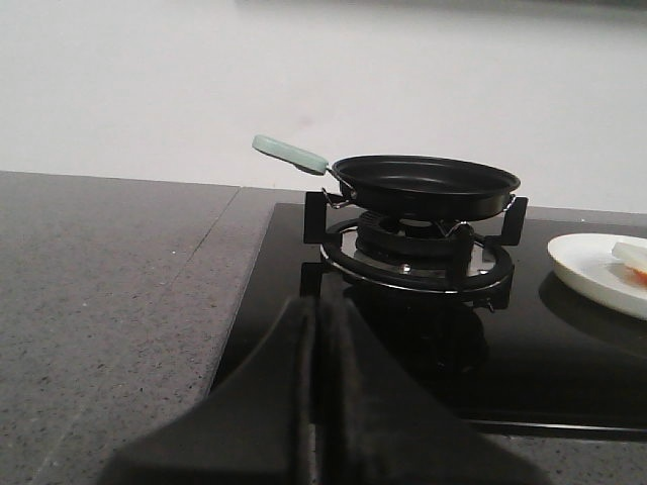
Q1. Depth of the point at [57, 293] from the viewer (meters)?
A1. 0.373 meters.

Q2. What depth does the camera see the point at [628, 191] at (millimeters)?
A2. It's roughly 756 millimeters from the lens.

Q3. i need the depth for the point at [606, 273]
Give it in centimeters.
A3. About 47.6 centimeters.

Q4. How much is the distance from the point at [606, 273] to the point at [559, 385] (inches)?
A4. Straight line: 9.0 inches.

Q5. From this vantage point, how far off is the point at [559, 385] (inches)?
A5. Roughly 11.5 inches.

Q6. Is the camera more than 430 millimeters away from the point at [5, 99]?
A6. Yes.

